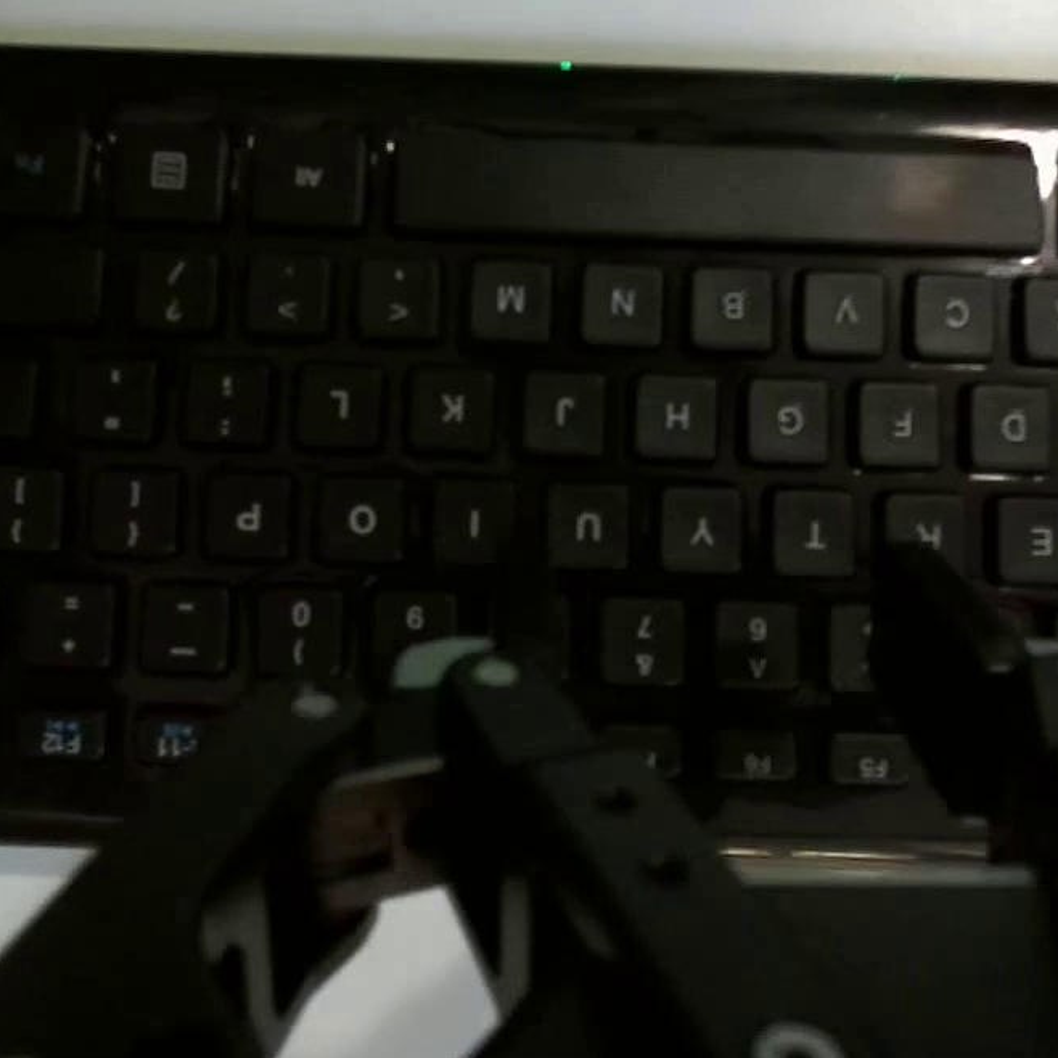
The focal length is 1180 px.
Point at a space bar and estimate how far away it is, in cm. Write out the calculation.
Location: (717, 193)
Edge pixels: (398, 178), (1039, 205)
Size in the image = √((1039 − 398)² + (205 − 178)²) = 642 px
Actual size ≈ 10.9 cm
Depth = focal length × actual size / size in the image = 1180 × 10.9 / 642 = 20.0 cm
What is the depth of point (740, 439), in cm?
19.8
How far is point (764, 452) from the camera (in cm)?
19.6
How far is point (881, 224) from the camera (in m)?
0.200
